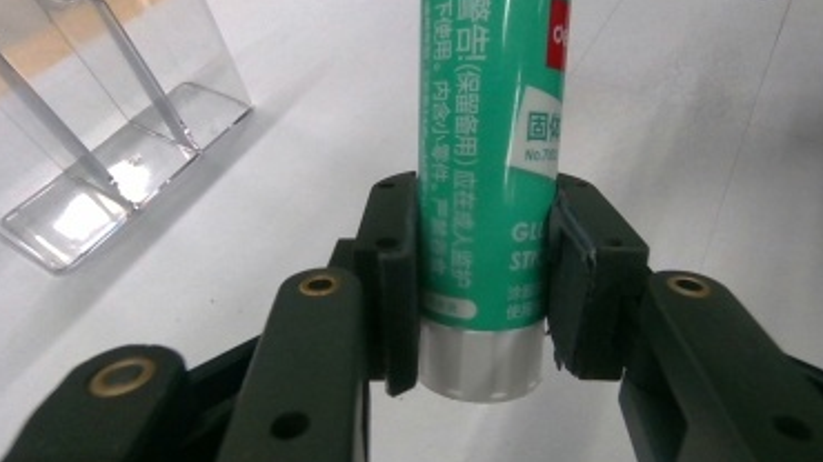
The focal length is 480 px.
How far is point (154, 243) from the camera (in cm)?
21.5
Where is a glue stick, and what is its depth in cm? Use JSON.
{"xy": [492, 32], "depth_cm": 8.2}
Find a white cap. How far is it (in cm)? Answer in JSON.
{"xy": [479, 365], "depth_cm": 9.9}
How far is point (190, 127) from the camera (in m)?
0.233
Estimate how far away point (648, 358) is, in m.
0.078
